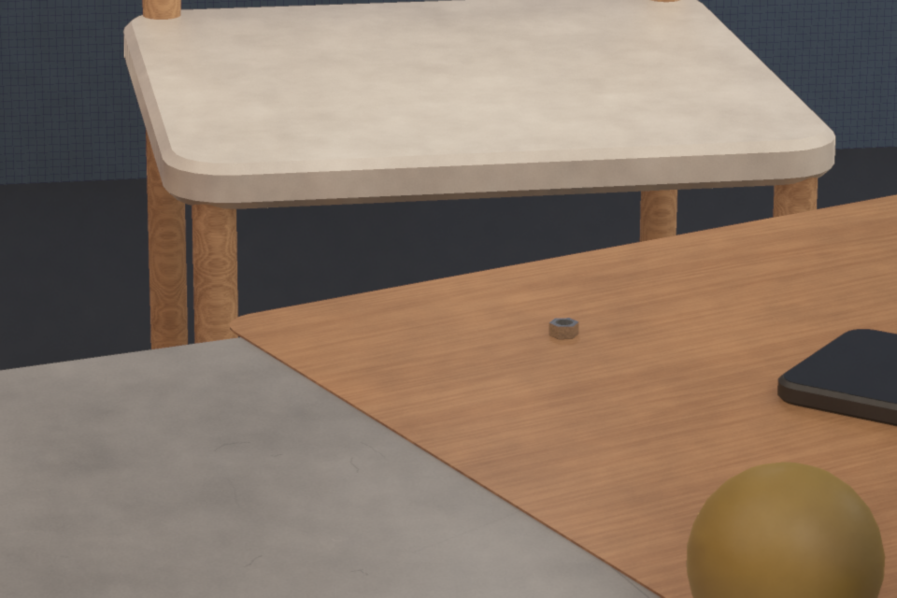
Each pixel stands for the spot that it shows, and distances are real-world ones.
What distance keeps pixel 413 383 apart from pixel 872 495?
18.2 centimetres

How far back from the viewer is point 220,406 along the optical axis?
3.748 ft

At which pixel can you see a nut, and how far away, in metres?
[563,328], 1.207 metres

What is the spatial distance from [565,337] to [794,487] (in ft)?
0.954

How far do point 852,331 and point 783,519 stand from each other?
28.6 cm

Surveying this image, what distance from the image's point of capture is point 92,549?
1.022 meters

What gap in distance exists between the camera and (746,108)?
2.185 m

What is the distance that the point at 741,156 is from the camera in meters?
2.105

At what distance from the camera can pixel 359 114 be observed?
2166 millimetres

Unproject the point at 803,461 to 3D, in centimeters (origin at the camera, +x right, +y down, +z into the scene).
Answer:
(11.8, 5.4, 109.4)

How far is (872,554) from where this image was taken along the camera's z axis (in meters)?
0.926

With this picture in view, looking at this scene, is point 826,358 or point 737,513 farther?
point 826,358

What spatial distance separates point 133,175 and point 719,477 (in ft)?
8.500

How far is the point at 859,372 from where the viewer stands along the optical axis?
115.2 cm

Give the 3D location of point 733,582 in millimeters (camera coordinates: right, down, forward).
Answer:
(80, 79, 920)

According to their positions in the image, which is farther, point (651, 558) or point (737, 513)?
point (651, 558)

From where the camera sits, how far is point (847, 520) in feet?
3.027

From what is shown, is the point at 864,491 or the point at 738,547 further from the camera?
the point at 864,491
